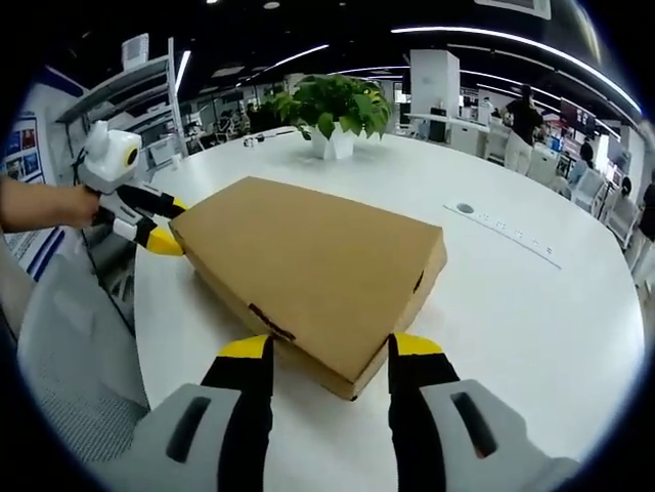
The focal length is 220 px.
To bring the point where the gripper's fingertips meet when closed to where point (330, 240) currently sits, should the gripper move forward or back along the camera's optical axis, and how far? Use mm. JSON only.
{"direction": "forward", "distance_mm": 42}

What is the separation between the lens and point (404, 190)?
1.493ft

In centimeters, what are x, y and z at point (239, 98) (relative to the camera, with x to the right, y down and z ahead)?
(-267.9, -432.7, 507.0)

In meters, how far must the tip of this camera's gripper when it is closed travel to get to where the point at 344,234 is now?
0.077

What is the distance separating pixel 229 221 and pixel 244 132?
18.085ft

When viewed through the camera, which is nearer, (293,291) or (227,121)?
(293,291)

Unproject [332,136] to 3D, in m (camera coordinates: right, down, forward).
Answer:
(0.011, -0.325, 0.612)

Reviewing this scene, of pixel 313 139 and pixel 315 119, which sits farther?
pixel 313 139

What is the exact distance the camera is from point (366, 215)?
192mm

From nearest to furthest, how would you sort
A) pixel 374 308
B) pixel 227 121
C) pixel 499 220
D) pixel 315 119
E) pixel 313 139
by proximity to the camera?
pixel 374 308, pixel 499 220, pixel 315 119, pixel 313 139, pixel 227 121

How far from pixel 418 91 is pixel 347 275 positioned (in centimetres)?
582.9

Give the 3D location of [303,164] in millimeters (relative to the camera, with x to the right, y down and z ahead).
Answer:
(-80, -245, 647)

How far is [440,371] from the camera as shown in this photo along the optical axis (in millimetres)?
66

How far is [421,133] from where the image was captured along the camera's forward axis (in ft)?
12.931

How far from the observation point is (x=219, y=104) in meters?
4.843

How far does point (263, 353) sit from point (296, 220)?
0.420 ft

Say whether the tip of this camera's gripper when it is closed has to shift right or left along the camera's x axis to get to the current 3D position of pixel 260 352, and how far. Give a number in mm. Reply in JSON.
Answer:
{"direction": "left", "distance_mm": 44}

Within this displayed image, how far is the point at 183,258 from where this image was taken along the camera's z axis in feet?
1.033

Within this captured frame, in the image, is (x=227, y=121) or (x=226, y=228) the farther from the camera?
(x=227, y=121)

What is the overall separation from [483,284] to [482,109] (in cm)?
547.7

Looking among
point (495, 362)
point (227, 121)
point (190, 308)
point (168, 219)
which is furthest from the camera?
point (227, 121)

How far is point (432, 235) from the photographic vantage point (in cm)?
16.3

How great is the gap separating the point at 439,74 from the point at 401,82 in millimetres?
1386

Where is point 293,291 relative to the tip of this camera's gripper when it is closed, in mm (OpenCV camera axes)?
(-34, -24, 5)

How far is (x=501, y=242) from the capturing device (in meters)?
0.288

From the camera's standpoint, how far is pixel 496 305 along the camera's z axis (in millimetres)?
198

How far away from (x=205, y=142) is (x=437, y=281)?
5729 millimetres
